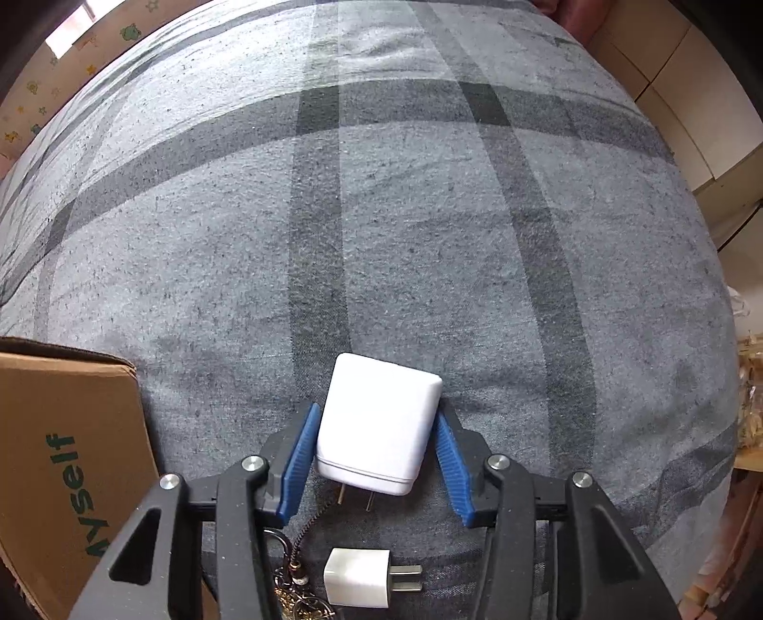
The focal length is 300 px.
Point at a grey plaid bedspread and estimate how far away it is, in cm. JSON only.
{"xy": [279, 188], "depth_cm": 14.5}
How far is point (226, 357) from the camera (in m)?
0.131
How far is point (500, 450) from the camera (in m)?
0.118
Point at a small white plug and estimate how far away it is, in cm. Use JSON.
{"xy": [358, 577], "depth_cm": 9.6}
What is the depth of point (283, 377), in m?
0.130
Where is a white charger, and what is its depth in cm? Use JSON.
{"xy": [380, 409], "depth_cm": 10.5}
